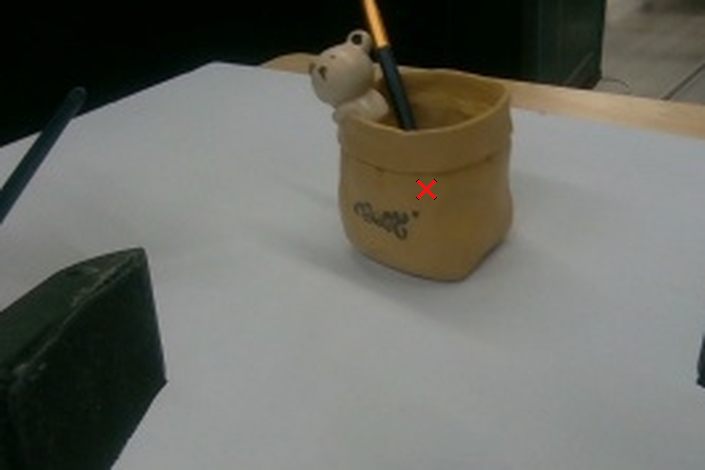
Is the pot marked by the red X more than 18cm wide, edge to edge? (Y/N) N
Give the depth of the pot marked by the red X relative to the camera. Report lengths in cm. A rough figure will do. approximately 24cm
